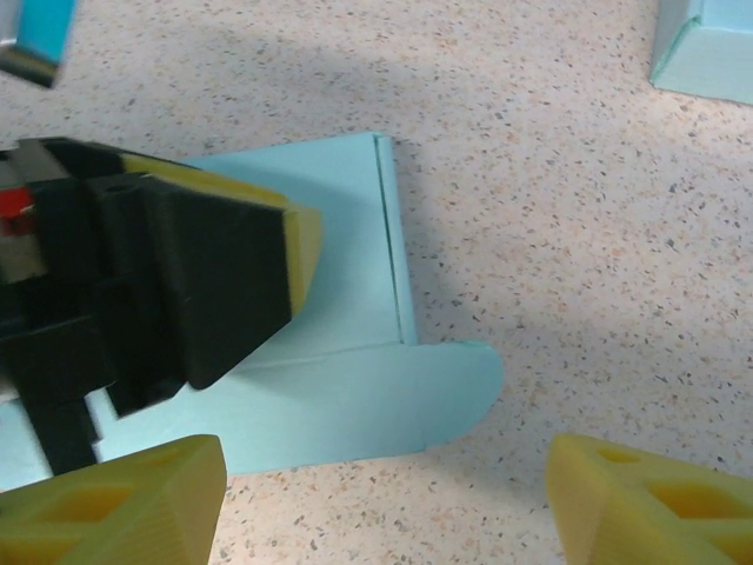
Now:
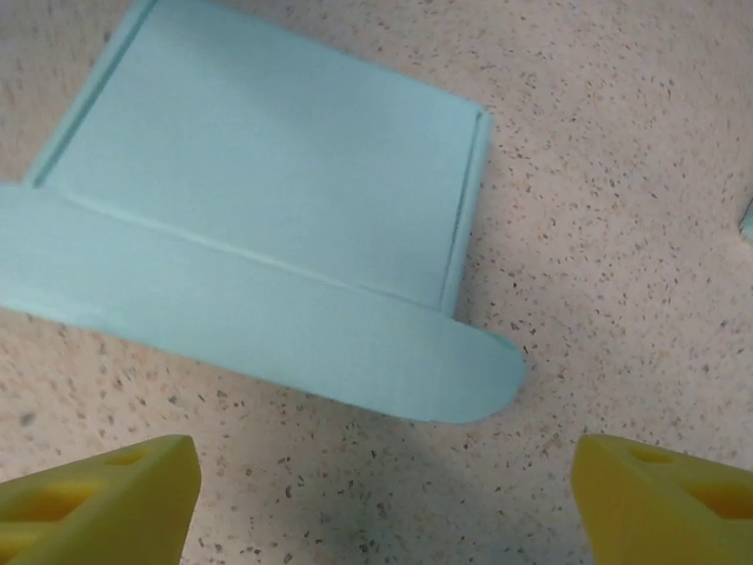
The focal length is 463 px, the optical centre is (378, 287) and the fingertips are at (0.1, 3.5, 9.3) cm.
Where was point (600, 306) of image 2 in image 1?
[534, 240]
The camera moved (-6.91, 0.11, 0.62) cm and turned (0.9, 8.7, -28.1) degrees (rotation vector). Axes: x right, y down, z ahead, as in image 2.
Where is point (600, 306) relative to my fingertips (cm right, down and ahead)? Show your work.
Match in image 1: (534, 240)
Lens distortion: small
With the camera's turn undone = (534, 240) rotated by (-0.9, -8.7, 28.1) degrees = (463, 308)
Disparity in x = 463 - 600 = -137 px
Pixels from centre = 463 - 378 = 85 px
Depth = (focal length · move right - pixels from centre · move ahead) / disparity = (463 · (-6.91) - 85 · 0.62) / (-137) = (-3199.33 - 52.7) / (-137) = -3252.03 / (-137) = 23.7 cm
Right of the camera = (x - centre x) · depth / focal length = (600 - 378) · 23.7 / 463 = 11.4 cm
Down from the camera = (y - centre y) · depth / focal length = (306 - 287) · 23.7 / 463 = 1.0 cm
Offset = (right, down, depth) - fingertips = (11.4, 1.0, 23.7) - (0.1, 3.5, 9.3) = (11.3, -2.5, 14.4) cm
Between the fingers? no
